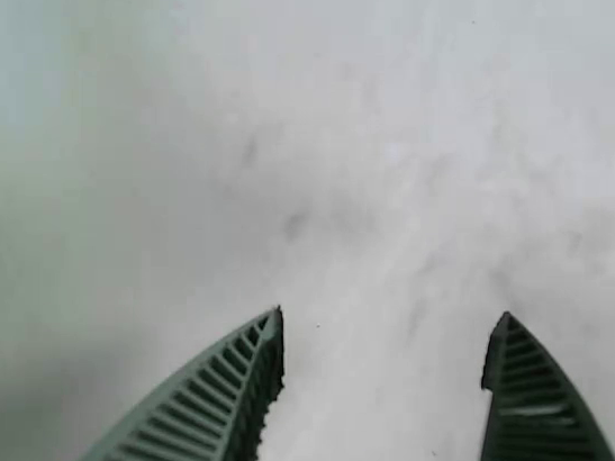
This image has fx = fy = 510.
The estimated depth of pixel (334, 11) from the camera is 6.5 inches.
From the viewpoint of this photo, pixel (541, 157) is 6.4 inches away.
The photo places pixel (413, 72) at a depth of 6.5 inches.
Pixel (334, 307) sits 6.4 inches from the camera.
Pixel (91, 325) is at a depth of 6.4 inches.
